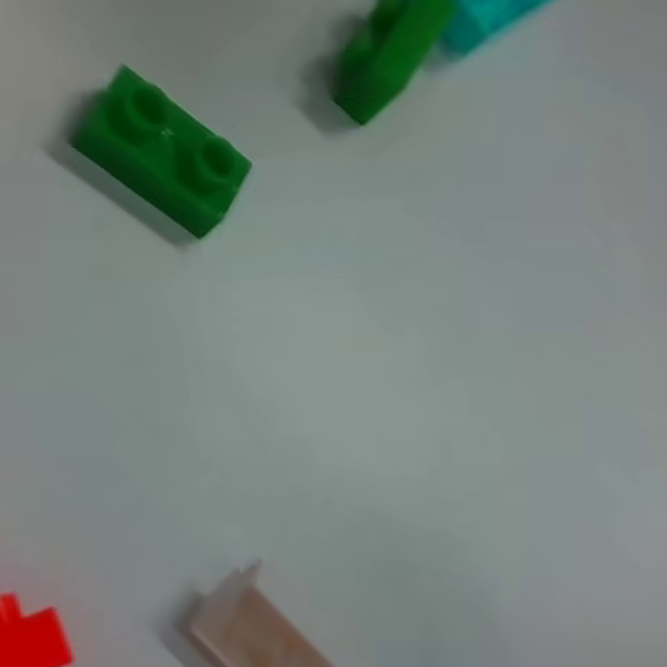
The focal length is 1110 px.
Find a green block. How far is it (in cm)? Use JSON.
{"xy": [136, 132], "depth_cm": 20.4}
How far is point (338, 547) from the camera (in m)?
0.217
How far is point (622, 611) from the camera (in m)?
0.248
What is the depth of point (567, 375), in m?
0.258
